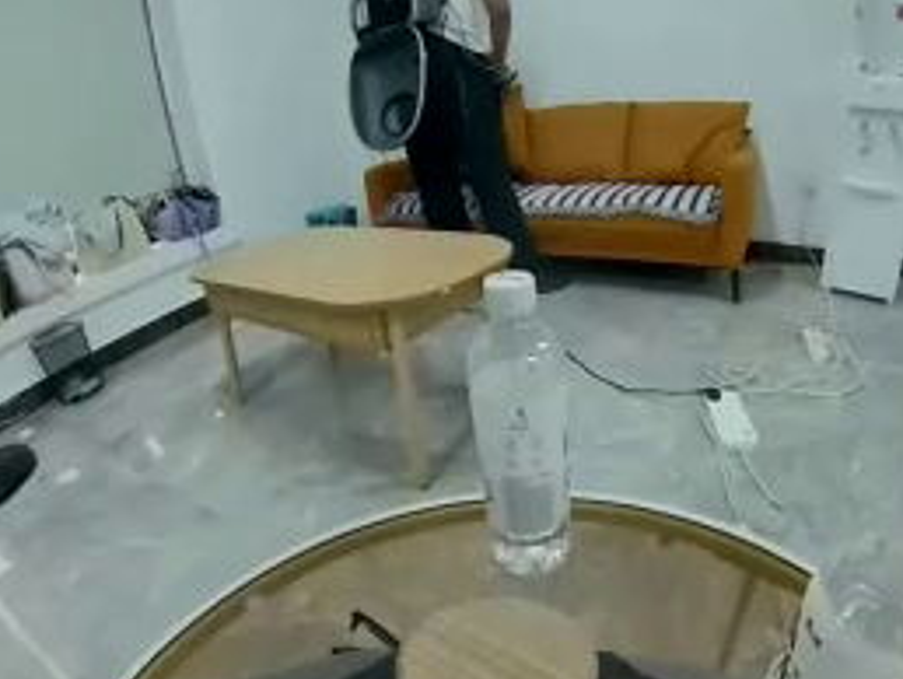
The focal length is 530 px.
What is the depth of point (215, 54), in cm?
225.2
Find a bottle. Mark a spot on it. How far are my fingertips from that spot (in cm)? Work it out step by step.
Where the fingertips would meet: at (462, 658), depth ≈ 10.7 cm
Bottle: at (519, 393), depth ≈ 32.5 cm
Forward = object depth - fingertip depth = 32.5 - 10.7 = 21.8 cm
Right of the fingertips ≈ 2.2 cm
Down from the fingertips ≈ -6.1 cm
Distance = √(forward² + right² + down²) = √(21.8² + 2.2² + (-6.1)²) = 22.7 cm
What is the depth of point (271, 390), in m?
1.807
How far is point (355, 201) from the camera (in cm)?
336.2
